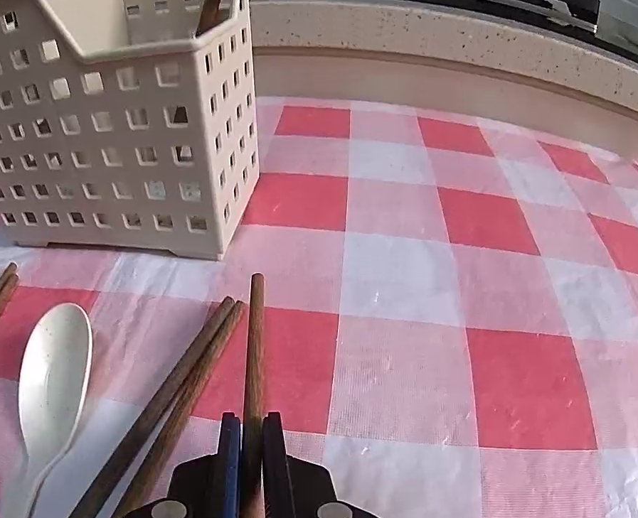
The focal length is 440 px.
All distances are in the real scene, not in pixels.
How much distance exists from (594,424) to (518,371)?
0.042m

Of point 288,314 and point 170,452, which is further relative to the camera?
point 288,314

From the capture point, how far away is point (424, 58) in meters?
0.337

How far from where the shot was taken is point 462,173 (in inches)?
11.34

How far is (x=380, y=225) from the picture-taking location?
0.236 m

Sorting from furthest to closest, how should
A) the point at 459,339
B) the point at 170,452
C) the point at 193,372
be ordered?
the point at 459,339 → the point at 193,372 → the point at 170,452

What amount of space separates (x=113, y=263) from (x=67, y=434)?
0.322ft

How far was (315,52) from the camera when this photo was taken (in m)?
0.342

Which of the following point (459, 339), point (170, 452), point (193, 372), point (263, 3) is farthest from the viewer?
point (263, 3)

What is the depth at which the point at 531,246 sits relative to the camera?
0.759 ft

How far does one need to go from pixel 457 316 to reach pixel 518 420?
0.179 ft

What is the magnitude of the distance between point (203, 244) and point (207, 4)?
0.379 ft

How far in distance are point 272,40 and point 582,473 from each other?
0.351 metres

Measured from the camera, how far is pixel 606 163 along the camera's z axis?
337 millimetres

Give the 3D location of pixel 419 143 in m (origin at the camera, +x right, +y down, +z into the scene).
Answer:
(0.077, -0.087, 0.317)

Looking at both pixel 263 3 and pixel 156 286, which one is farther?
pixel 263 3

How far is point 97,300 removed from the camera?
7.36 inches

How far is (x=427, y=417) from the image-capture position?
0.150m

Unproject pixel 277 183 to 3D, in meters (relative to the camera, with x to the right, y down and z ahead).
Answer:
(-0.024, -0.046, 0.266)

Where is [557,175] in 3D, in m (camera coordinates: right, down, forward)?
(0.187, -0.070, 0.304)

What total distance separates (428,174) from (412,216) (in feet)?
0.177

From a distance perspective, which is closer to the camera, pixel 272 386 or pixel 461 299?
pixel 272 386

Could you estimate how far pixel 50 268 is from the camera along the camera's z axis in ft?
0.669
